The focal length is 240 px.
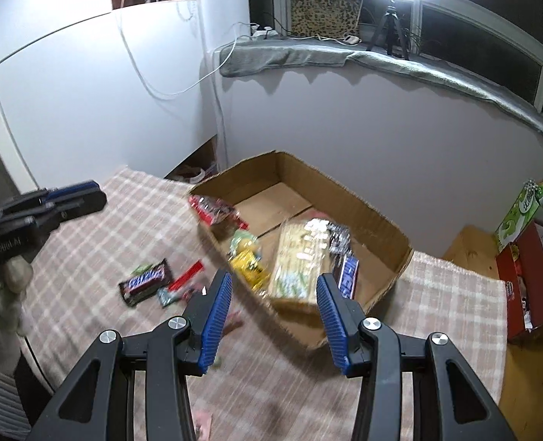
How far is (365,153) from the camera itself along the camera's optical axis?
657mm

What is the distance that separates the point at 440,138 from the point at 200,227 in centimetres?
63.8

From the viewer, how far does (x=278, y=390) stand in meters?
0.195

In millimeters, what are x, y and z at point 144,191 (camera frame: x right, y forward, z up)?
(-249, 421, 57)

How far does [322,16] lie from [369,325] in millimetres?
1355

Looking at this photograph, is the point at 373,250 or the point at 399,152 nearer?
the point at 373,250

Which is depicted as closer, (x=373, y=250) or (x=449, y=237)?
(x=373, y=250)

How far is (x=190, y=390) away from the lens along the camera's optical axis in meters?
0.192

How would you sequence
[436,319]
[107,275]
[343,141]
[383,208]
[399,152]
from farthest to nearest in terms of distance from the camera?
[383,208], [343,141], [399,152], [107,275], [436,319]

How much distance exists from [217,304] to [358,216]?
0.245 meters

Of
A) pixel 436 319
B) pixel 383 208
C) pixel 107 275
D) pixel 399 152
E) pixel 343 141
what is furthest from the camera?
pixel 383 208

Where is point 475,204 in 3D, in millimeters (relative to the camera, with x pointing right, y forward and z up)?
(665, 564, 48)

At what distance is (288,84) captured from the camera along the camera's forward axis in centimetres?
61.2

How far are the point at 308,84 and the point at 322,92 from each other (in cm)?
4.7

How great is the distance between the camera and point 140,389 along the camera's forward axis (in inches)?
7.30

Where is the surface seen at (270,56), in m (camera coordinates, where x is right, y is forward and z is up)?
(-0.002, 0.560, 0.463)

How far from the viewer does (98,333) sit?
0.742ft

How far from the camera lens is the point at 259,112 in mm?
720

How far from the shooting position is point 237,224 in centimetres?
32.5

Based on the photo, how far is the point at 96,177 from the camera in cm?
45.3

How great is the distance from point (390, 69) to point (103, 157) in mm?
737

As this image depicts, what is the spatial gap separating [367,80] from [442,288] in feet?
1.717
